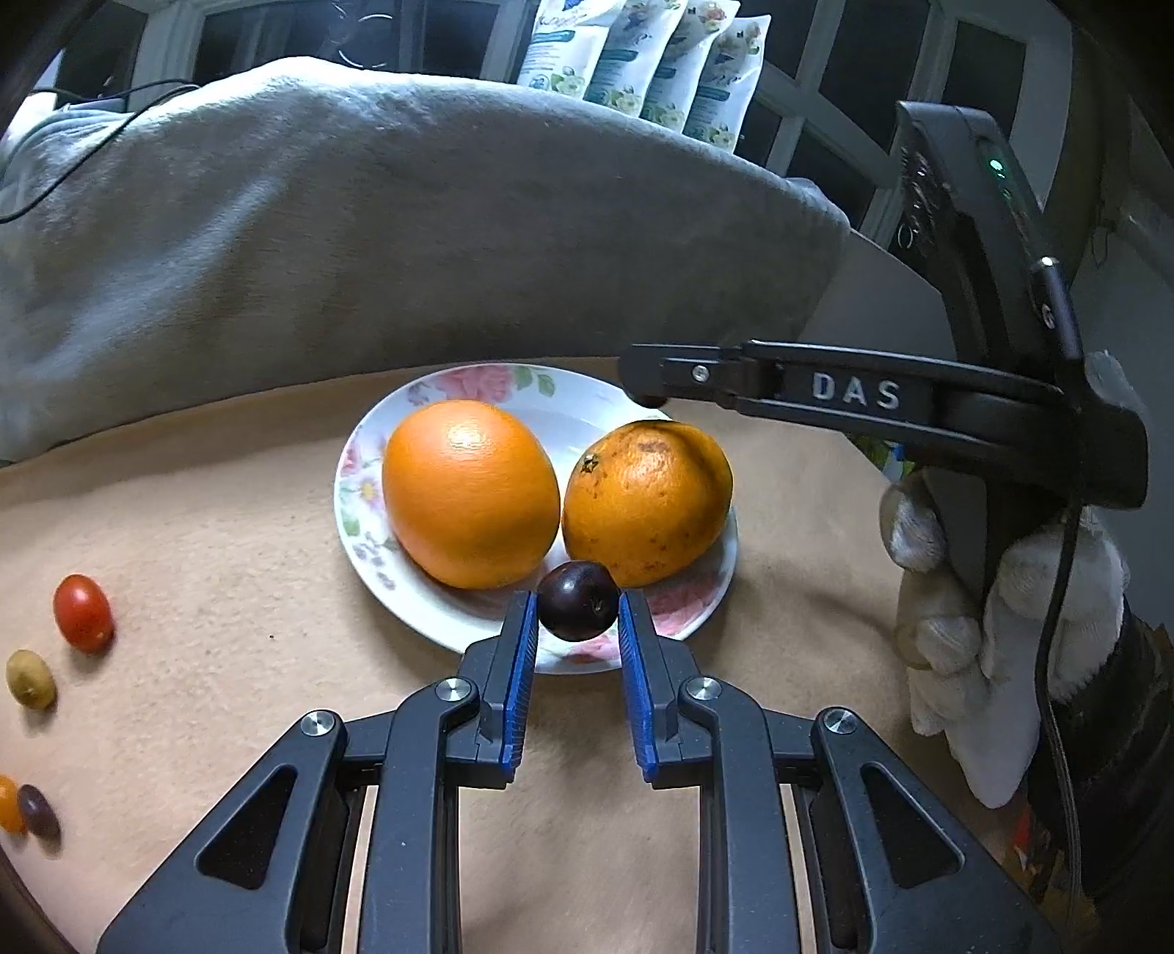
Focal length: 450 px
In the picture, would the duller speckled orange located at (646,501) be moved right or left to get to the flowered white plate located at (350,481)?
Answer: Left
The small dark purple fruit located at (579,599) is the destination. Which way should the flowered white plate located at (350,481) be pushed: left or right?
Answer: Right
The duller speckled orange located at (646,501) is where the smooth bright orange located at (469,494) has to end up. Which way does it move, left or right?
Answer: Right
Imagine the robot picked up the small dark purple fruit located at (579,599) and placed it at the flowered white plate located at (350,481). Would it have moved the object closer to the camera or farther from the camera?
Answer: Farther
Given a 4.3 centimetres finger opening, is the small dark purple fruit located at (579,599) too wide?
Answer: No
